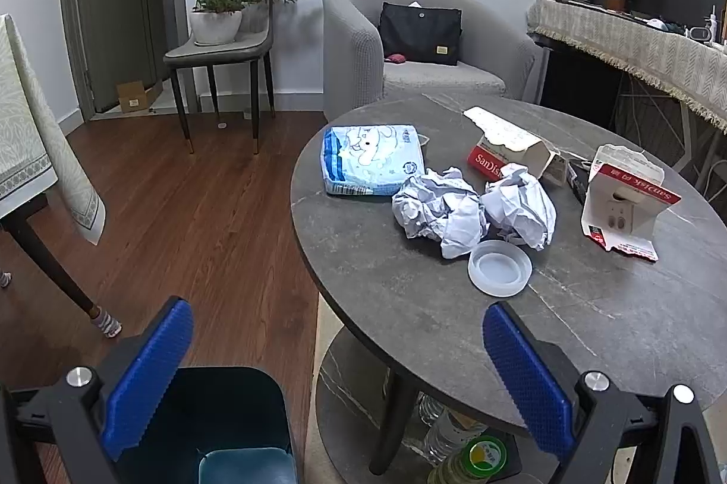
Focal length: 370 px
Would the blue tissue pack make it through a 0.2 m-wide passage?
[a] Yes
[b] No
a
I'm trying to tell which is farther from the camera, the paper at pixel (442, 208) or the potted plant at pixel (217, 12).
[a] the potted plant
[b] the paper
a
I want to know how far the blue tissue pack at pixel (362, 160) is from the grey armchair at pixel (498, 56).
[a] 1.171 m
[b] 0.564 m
a
